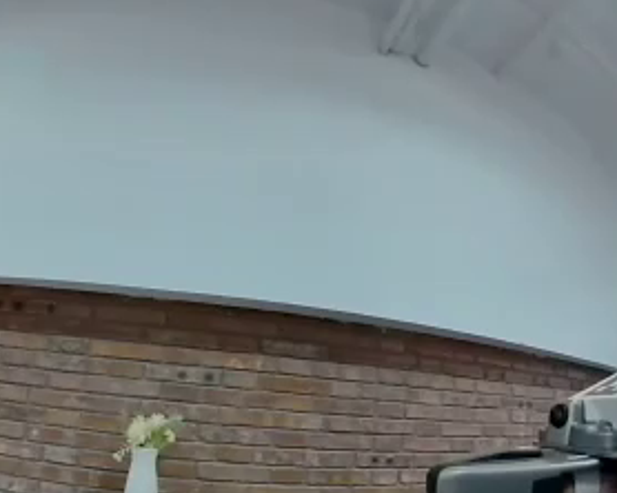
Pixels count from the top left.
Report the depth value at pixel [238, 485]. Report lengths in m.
0.832m
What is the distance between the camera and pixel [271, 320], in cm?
109.6cm
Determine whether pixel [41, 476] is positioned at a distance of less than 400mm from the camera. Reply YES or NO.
NO
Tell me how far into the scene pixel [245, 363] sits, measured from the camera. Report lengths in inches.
39.6in
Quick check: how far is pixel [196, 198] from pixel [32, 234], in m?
0.512m
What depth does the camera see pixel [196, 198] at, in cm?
102.0cm
